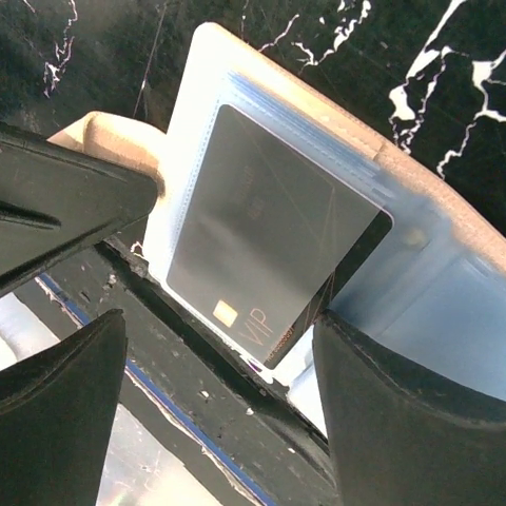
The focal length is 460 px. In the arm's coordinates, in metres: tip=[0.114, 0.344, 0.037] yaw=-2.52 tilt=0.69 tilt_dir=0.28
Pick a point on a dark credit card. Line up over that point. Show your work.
Dark credit card: pixel (280, 234)
Where the gripper would land: (237, 298)
Error right in the image: about 0.013 m
Error up in the image: about 0.030 m
Image right, in the arm's axes = (cos(yaw), sin(yaw)) = (cos(-2.52), sin(-2.52)) = (-0.813, -0.582)
Image up, in the arm's axes = (-sin(yaw), cos(yaw)) = (0.582, -0.813)
Move = error right * image right + error up * image up = 0.013 * (-0.813, -0.582) + 0.030 * (0.582, -0.813) = (0.007, -0.032) m
New position = tip + move = (0.114, 0.344) + (0.007, -0.032) = (0.121, 0.312) m
Distance to move = sqrt(0.007^2 + (-0.032)^2) = 0.033 m
Lined up before the move (within 0.02 m)? 0.033 >= 0.02, so no
